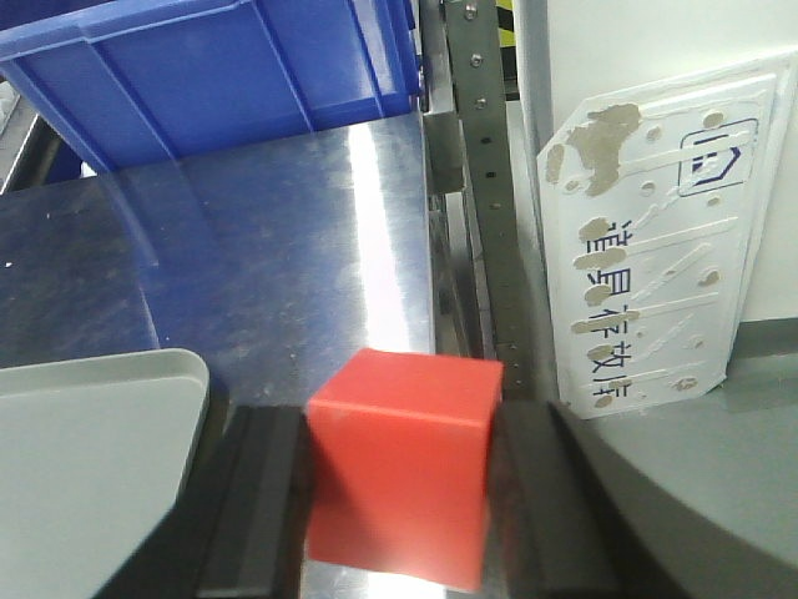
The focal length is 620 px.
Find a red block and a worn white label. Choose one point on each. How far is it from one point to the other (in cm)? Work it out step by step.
Red block: pixel (402, 473), depth ≈ 10.8 cm
Worn white label: pixel (653, 238), depth ≈ 83.4 cm
Offset in the image plane ≈ 35.0 cm
Depth offset = 83.4 - 10.8 = 72.6 cm
Distance = √(offset in the image plane² + depth offset²) = √(35.0² + 72.6²) = 80.6 cm
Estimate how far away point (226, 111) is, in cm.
51.6
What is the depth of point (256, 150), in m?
0.520
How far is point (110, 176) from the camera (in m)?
0.545
